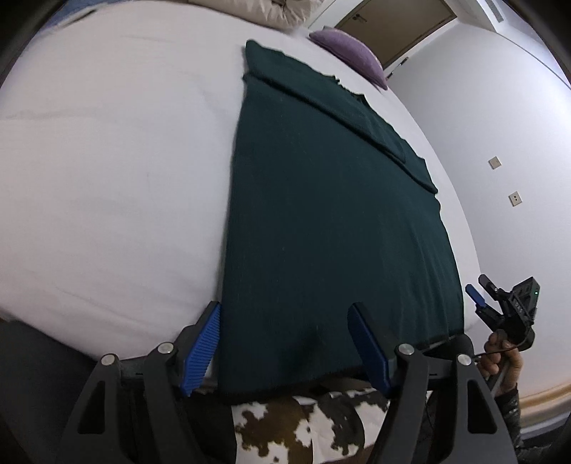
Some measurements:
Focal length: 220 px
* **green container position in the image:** Not visible.
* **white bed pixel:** (107, 178)
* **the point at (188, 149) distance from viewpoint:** 5.5 inches.
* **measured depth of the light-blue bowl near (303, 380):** Not in this picture.
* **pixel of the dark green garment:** (328, 221)
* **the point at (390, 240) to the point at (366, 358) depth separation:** 5.7 inches.
